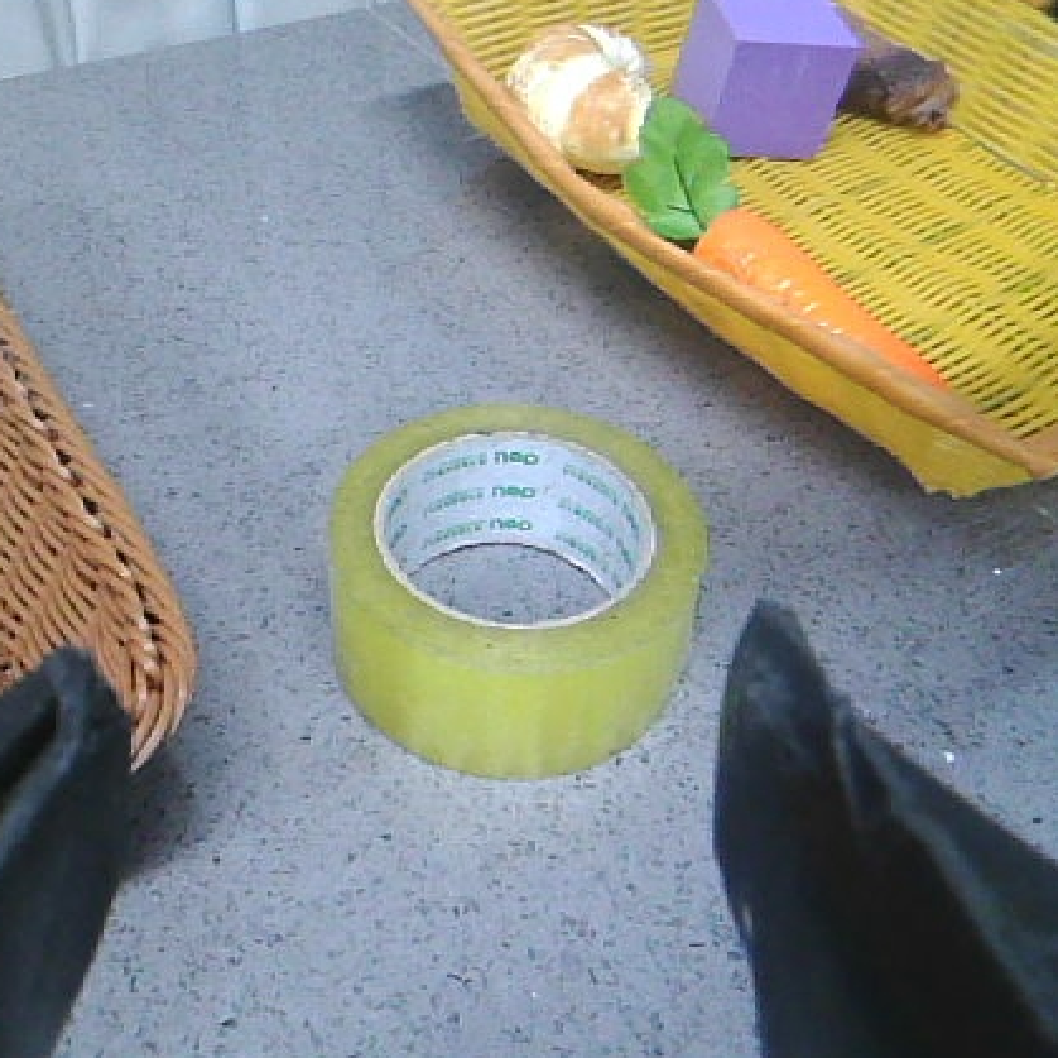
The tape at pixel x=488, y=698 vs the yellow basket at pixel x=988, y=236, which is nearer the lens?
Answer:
tape
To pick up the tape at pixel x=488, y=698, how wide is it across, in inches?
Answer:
4.0
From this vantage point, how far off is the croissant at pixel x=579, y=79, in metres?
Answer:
0.550
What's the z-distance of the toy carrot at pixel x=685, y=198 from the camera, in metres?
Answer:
0.515
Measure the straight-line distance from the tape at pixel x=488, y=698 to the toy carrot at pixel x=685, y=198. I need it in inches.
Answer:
10.6
